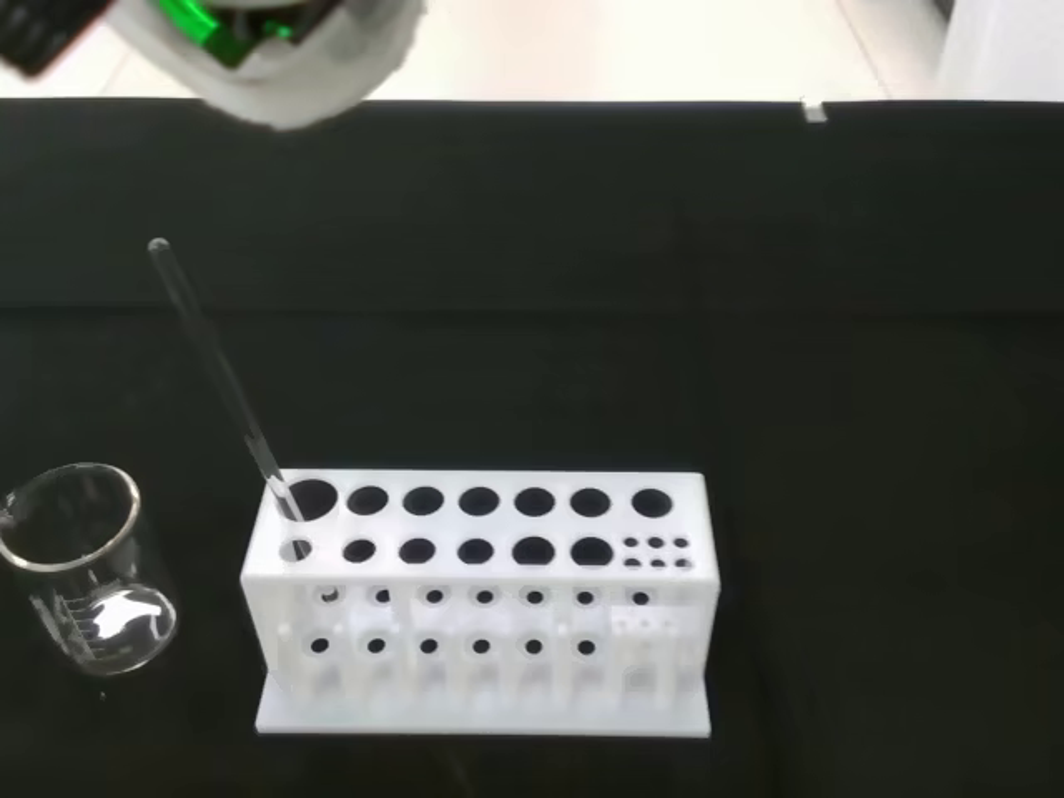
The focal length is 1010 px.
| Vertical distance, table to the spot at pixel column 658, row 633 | 5 centimetres. |
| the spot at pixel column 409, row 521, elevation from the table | 9 centimetres. |
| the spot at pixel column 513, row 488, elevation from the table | 9 centimetres. |
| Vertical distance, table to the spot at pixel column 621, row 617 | 6 centimetres. |
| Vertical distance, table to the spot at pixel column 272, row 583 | 8 centimetres. |
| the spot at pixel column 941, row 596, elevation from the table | 0 centimetres. |
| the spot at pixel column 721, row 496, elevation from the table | 0 centimetres. |
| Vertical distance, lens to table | 48 centimetres. |
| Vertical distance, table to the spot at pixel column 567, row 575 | 9 centimetres. |
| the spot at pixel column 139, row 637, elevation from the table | 2 centimetres. |
